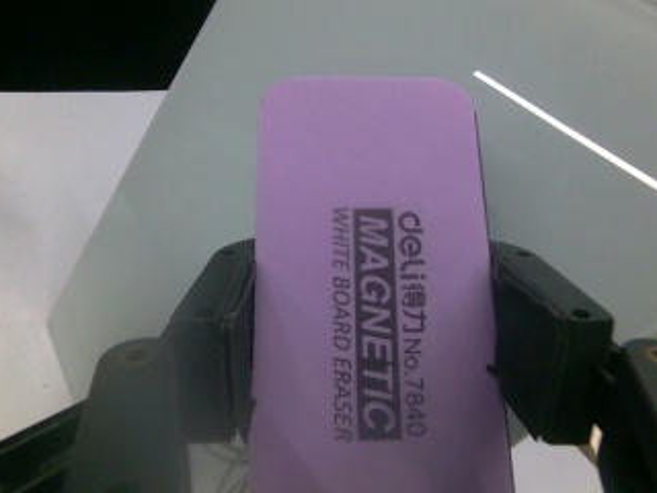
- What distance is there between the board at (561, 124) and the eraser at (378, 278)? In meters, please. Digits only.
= 0.077
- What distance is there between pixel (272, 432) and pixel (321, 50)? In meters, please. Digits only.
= 0.140
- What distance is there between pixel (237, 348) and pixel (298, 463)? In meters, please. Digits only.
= 0.027
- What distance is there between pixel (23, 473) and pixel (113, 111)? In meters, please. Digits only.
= 0.495
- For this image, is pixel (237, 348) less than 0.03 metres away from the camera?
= nope
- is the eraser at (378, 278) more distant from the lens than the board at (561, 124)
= nope
